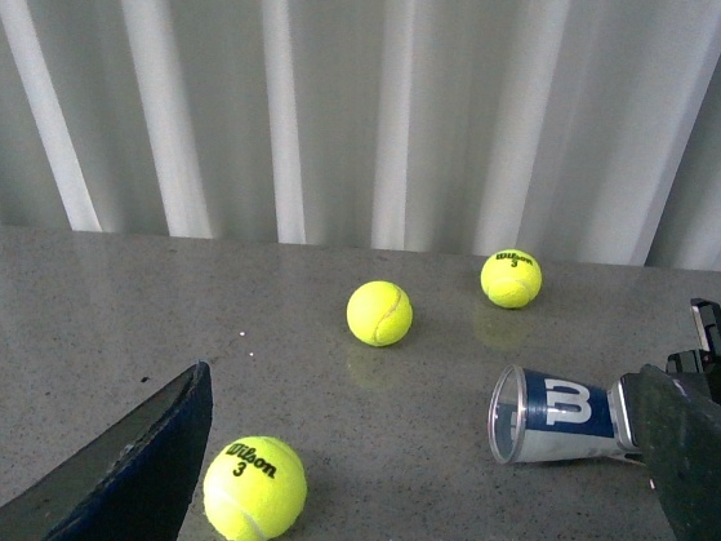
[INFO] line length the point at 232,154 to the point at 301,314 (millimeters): 246
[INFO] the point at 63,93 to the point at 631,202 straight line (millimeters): 719
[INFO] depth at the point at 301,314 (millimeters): 580
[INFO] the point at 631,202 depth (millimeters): 664
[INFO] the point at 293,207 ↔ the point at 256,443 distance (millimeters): 400
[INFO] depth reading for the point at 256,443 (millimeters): 342
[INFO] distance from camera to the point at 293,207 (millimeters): 688
